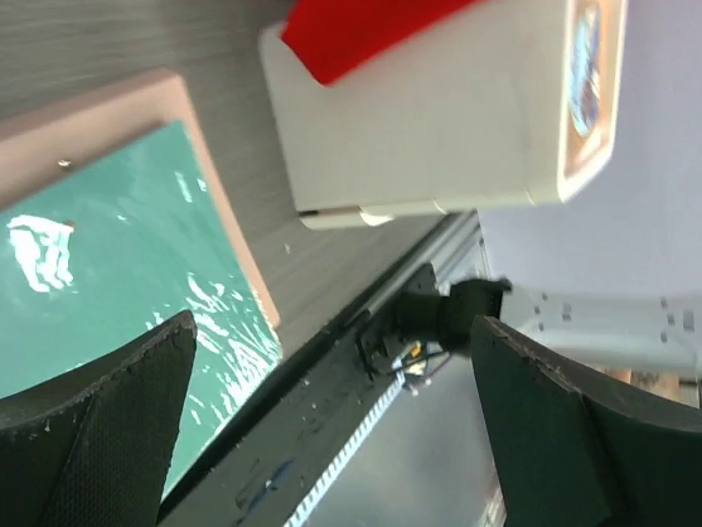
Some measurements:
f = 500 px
Say whether point (x=267, y=23) sits closer to the lens than point (x=518, y=401) does. Reply YES or NO.
NO.
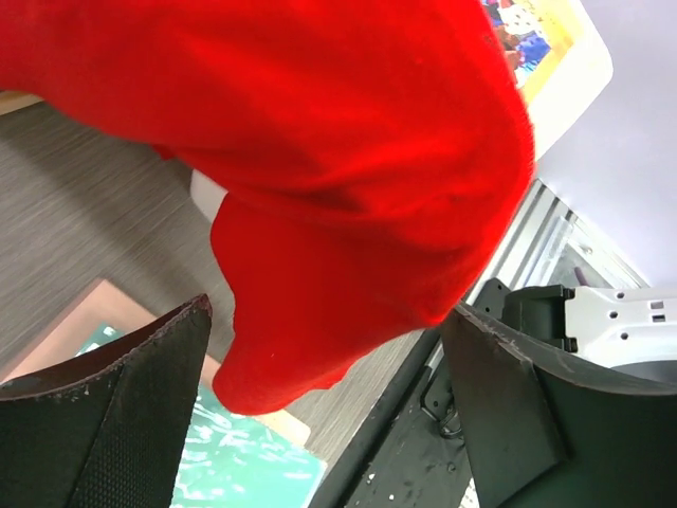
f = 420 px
Say whether point (x=60, y=230) sits closer to the lens than point (x=658, y=489) does. Reply YES or NO.
NO.
